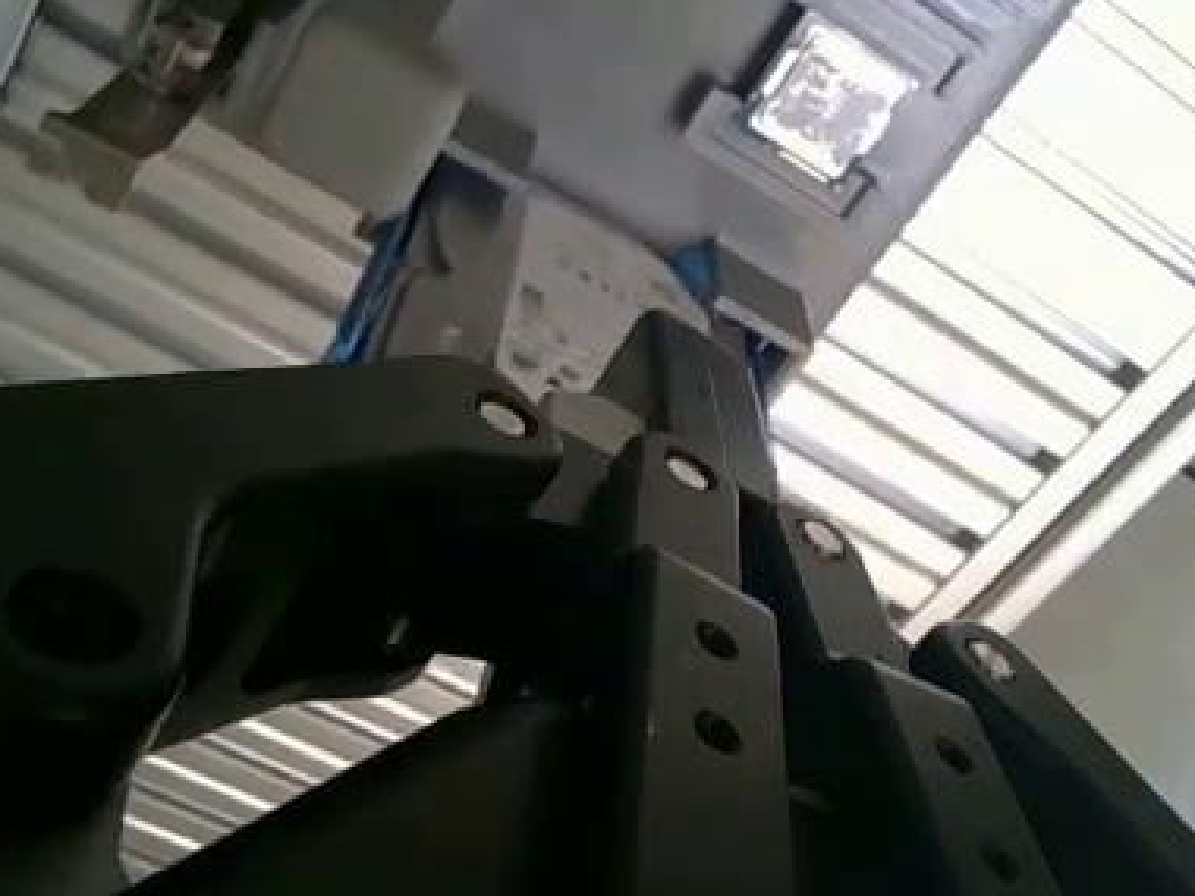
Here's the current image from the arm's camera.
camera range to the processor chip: 33.6 centimetres
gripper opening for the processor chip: 3.5 centimetres
